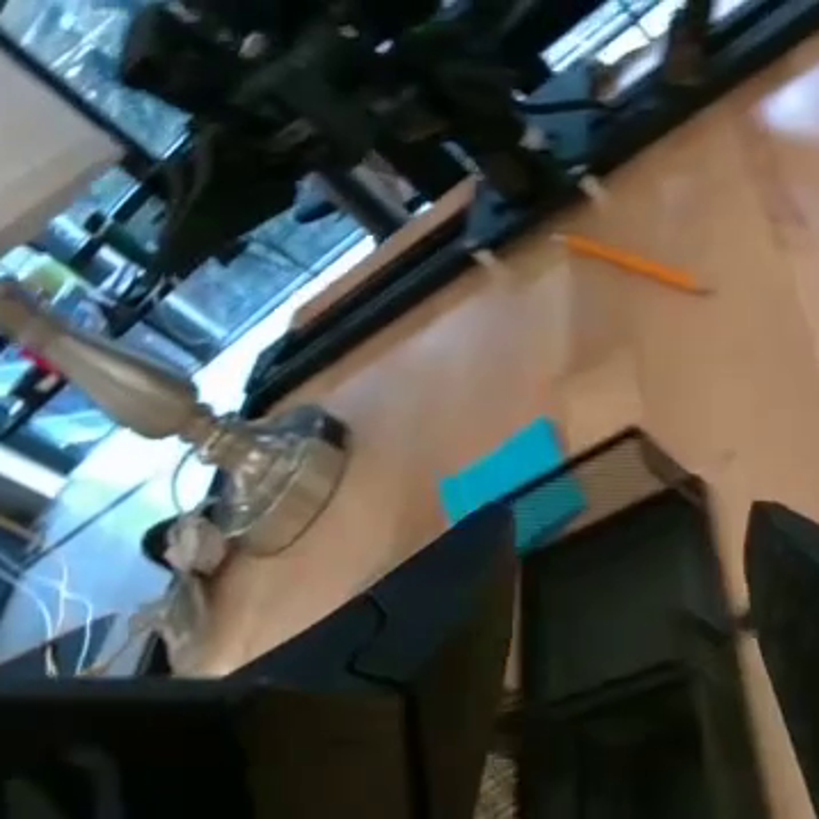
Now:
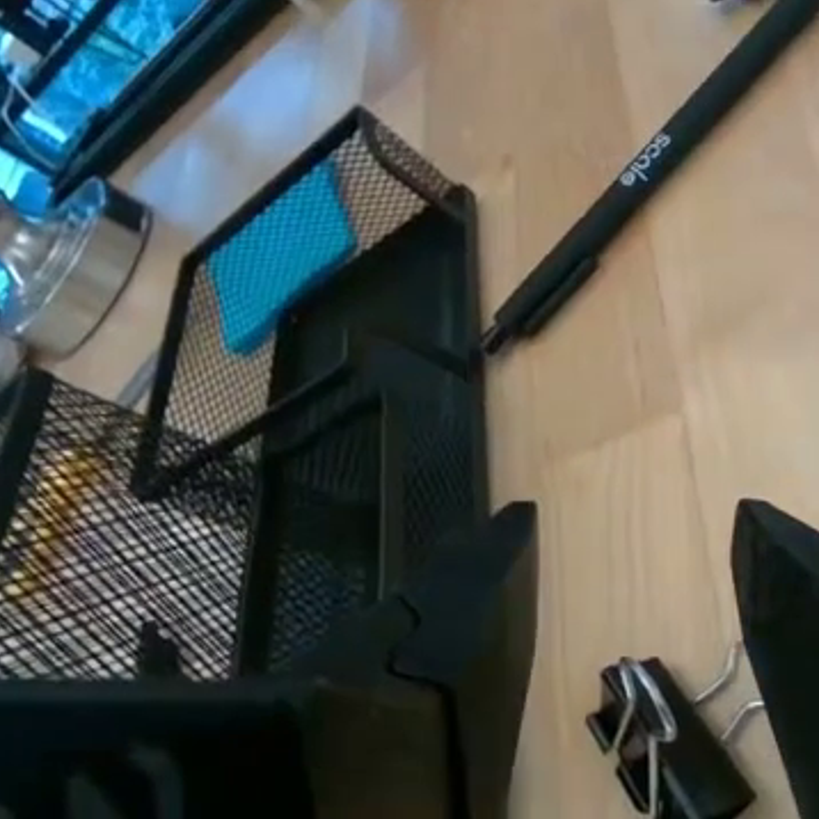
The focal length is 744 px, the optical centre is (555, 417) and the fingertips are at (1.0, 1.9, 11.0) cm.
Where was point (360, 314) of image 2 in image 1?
[605, 573]
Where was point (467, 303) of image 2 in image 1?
[712, 575]
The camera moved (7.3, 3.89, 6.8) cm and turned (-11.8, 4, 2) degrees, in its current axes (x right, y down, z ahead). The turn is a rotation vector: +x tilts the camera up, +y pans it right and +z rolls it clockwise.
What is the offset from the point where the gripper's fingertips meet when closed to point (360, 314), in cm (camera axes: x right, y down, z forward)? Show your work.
In image 1: (605, 573)
Lens distortion: small
Corrected for the turn = (605, 573) rotated by (11.8, -4, -2) degrees = (555, 416)
Disparity in x = 555 - 360 = 195 px
Pixels from centre = 555 - 555 = 0 px
Depth = (focal length * move right - pixels from centre * move ahead) / disparity = (744 * 7.3 - 0 * 6.8) / 195 = (5431.2 - 0) / 195 = 5431.2 / 195 = 27.9 cm
Right of the camera = (x - centre x) * depth / focal length = (360 - 555) * 27.9 / 744 = -7.3 cm
Down from the camera = (y - centre y) * depth / focal length = (314 - 417) * 27.9 / 744 = -3.9 cm
Offset = (right, down, depth) - fingertips = (-7.3, -3.9, 27.9) - (1.0, 1.9, 11.0) = (-8.3, -5.8, 16.9) cm
Would the fingertips close on that exact spot? no
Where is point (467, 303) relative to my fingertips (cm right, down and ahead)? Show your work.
In image 1: (712, 575)
Lens distortion: small
Corrected for the turn = (712, 575) rotated by (11.8, -4, -2) degrees = (658, 414)
Disparity in x = 658 - 467 = 191 px
Pixels from centre = 658 - 555 = 103 px
Depth = (focal length * move right - pixels from centre * move ahead) / disparity = (744 * 7.3 - 103 * 6.8) / 191 = (5431.2 - 700.4) / 191 = 4730.8 / 191 = 24.8 cm
Right of the camera = (x - centre x) * depth / focal length = (467 - 555) * 24.8 / 744 = -2.9 cm
Down from the camera = (y - centre y) * depth / focal length = (303 - 417) * 24.8 / 744 = -3.8 cm
Offset = (right, down, depth) - fingertips = (-2.9, -3.8, 24.8) - (1.0, 1.9, 11.0) = (-3.9, -5.7, 13.8) cm
Would the fingertips close on that exact spot? no
